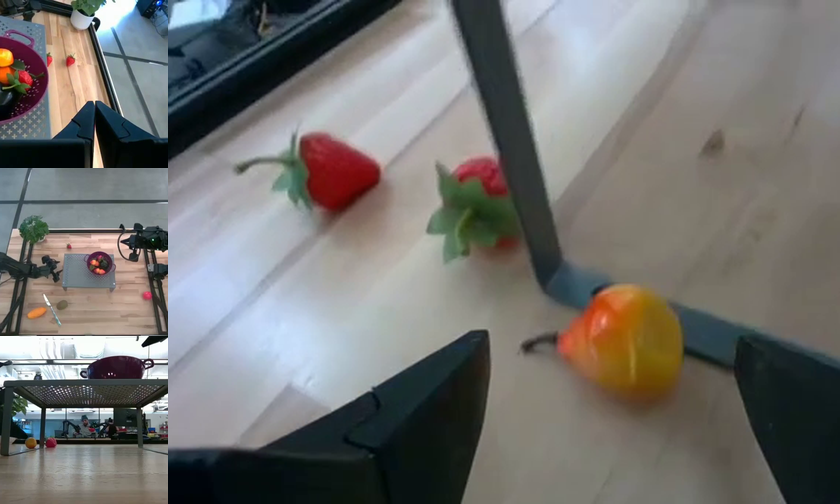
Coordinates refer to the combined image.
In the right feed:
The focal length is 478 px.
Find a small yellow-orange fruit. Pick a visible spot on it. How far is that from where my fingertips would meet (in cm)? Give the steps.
Where the fingertips would meet: pixel (614, 352), depth ≈ 11.0 cm
Small yellow-orange fruit: pixel (621, 341), depth ≈ 12.6 cm
Forward = object depth - fingertip depth = 12.6 - 11.0 = 1.6 cm
Right of the fingertips ≈ 0.3 cm
Down from the fingertips ≈ 0.0 cm
Straight-line distance = sqrt(forward^2 + right^2 + down^2) = sqrt(1.6^2 + 0.3^2 + 0.0^2) = 1.6 cm
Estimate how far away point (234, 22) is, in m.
2.70
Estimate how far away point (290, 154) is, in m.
0.20
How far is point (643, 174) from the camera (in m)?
0.20
